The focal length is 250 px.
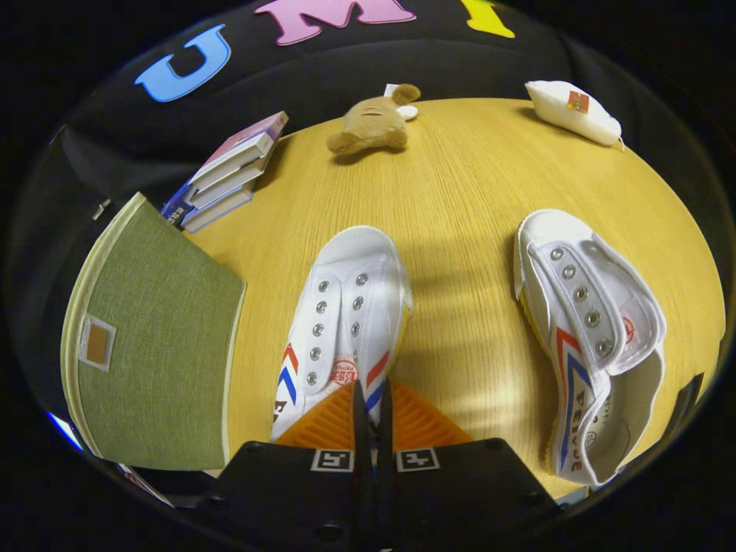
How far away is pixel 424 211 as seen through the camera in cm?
24.7

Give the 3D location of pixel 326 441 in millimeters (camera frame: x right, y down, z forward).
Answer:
(-17, 75, 78)

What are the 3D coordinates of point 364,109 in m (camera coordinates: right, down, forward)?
(-0.009, -0.324, 0.336)

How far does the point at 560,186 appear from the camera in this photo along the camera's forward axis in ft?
0.69

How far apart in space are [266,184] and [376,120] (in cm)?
23.8

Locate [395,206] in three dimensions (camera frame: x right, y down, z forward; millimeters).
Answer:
(29, -87, 264)

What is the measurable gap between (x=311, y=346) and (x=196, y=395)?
0.14m

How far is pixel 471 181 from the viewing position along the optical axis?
25.3 centimetres

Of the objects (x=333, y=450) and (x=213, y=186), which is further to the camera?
(x=213, y=186)

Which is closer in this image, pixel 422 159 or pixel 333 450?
pixel 333 450

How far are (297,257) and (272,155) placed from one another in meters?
0.43

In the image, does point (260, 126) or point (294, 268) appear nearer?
point (294, 268)

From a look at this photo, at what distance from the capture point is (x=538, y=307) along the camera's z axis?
0.13m

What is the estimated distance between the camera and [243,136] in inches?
15.42

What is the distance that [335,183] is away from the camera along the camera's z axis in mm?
333

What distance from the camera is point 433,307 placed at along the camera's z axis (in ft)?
0.61

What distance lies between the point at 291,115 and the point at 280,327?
0.67 meters

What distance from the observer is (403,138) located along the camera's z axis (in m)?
0.32

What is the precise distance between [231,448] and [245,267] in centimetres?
24.3

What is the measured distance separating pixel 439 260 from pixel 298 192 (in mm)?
257

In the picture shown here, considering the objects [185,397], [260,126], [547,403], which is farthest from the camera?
[260,126]

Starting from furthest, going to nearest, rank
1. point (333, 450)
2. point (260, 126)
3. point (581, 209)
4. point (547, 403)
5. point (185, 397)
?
1. point (260, 126)
2. point (581, 209)
3. point (185, 397)
4. point (547, 403)
5. point (333, 450)

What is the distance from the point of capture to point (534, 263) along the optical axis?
0.14 m
